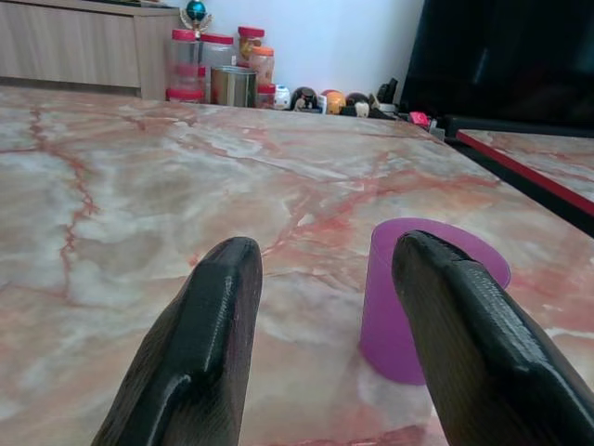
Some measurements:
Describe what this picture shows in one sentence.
Two dark gripper fingers reach over a pale, reddish-veined surface toward a purple cylindrical object, with lidded containers, small figures and a dark screen-like panel in the background.
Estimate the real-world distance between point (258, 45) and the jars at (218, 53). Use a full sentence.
The estimated distance from the jars at (218, 53) to point (258, 45) is 0.17 m.
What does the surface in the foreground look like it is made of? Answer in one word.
Marble
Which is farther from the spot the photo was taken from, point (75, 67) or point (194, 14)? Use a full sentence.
Of point (75, 67) and point (194, 14), the camera is farther from point (194, 14).
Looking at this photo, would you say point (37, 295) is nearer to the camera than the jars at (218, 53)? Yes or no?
yes
